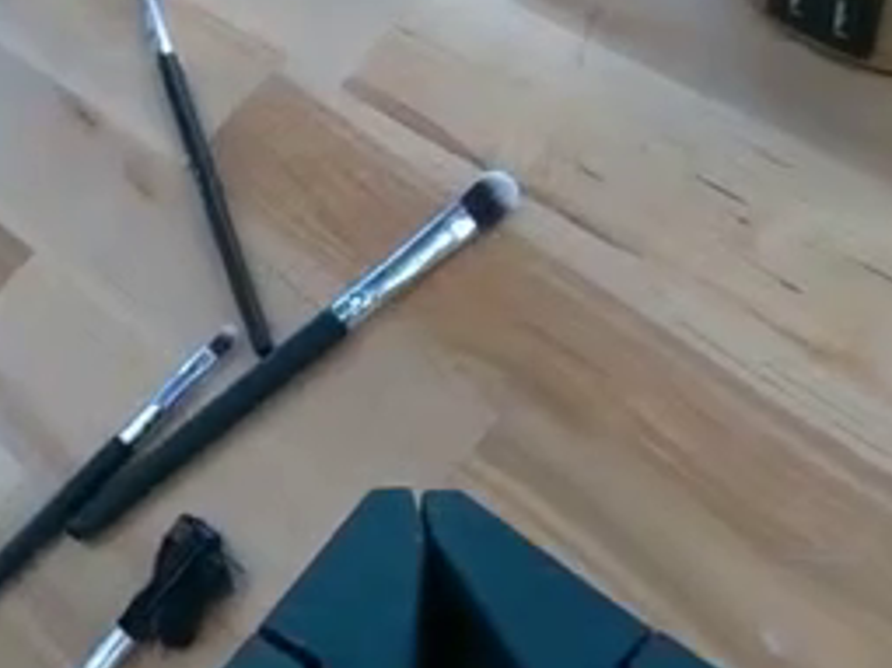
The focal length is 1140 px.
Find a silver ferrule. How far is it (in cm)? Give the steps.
Pixel: (449, 232)
Endpoints: (340, 321), (467, 216)
Span in pixels = √((467 - 340)² + (321 - 216)²) = 165 px
Real span ≈ 4.0 cm
Depth = focal length · real span / span in pixels = 1140 · 4.0 / 165 = 27.6 cm
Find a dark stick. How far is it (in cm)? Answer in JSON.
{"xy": [152, 15], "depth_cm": 33.8}
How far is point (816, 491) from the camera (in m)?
0.227
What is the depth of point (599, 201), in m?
0.270
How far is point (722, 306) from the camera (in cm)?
25.0
